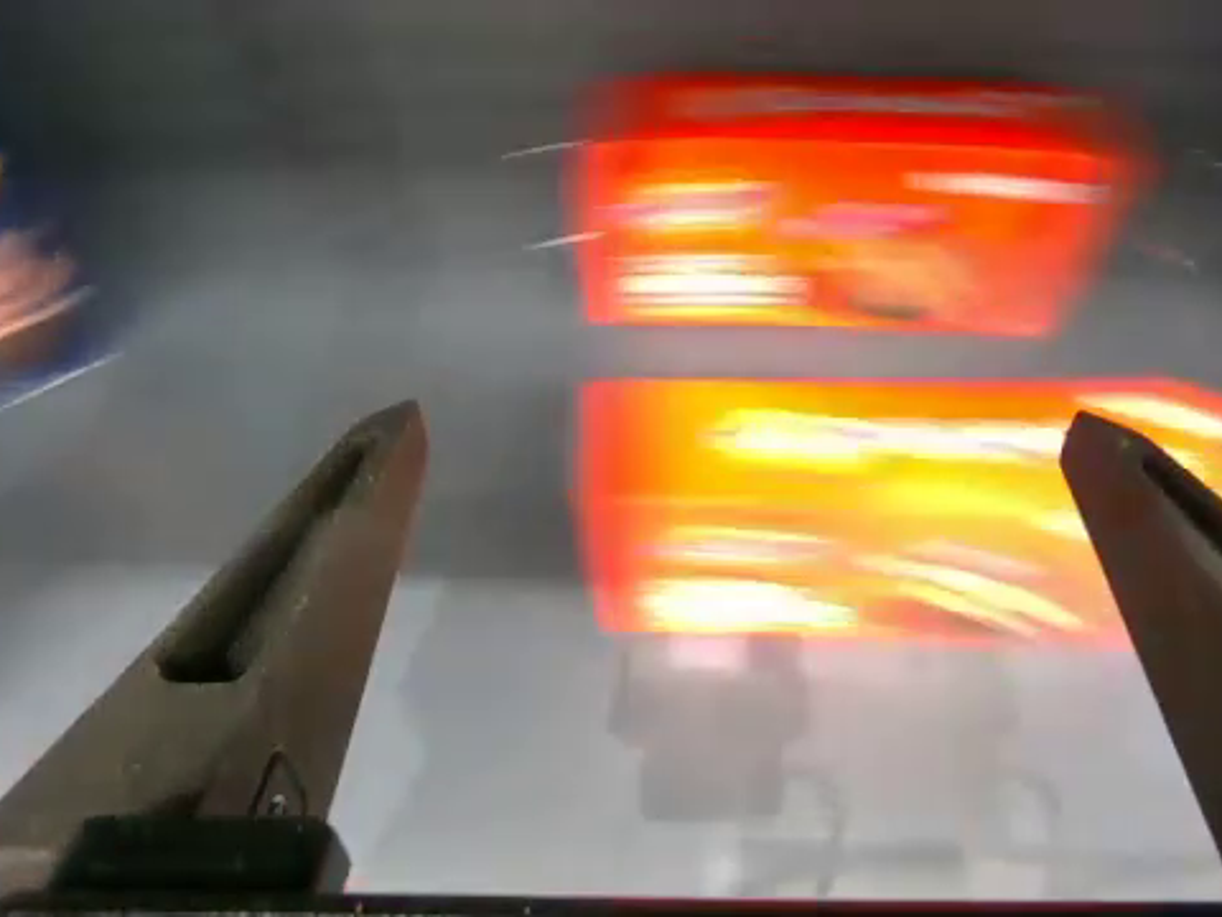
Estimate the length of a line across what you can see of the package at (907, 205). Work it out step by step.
Actual span ≈ 24.5 cm
Edges: (573, 195), (1118, 212)
Span in the image = √((1118 − 573)² + (212 − 195)²) = 545 px
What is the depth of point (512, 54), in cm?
31.4
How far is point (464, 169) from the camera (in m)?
0.354
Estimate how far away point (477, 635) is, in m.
0.317
